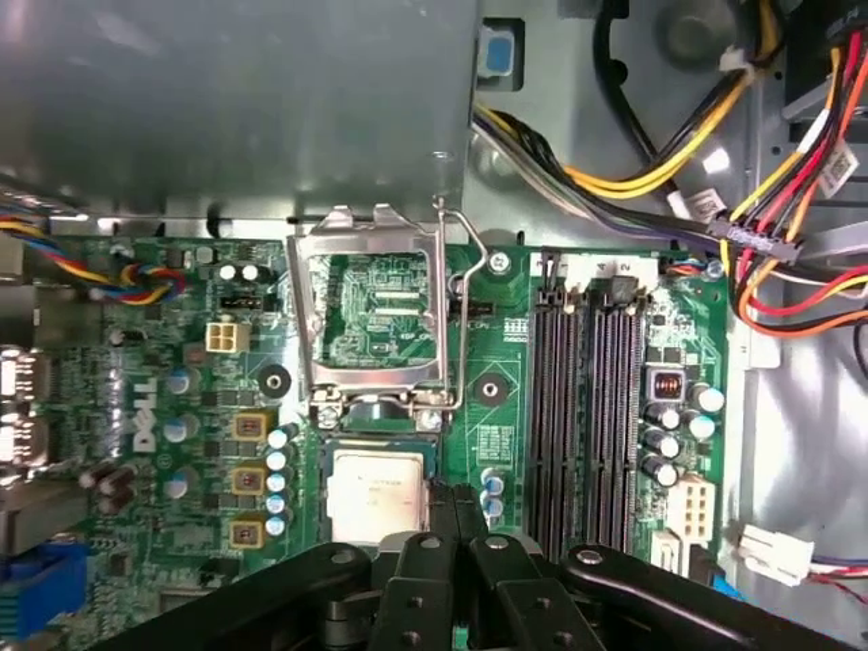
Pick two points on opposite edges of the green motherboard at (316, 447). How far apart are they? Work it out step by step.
Real span ≈ 23.6 cm
Edge pixels: (61, 442), (722, 455)
Apparent span = √((722 − 61)² + (455 − 442)²) = 661 px
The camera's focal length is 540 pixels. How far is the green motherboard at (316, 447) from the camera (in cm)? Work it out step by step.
Distance = focal length × real span / apparent span = 540 × 23.6 / 661 = 19.3 cm
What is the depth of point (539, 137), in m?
0.167
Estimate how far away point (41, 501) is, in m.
0.170
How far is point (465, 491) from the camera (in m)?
0.157
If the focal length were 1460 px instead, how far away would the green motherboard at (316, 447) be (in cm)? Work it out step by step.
Distance = focal length × real span / apparent span = 1460 × 23.6 / 661 = 52.1 cm
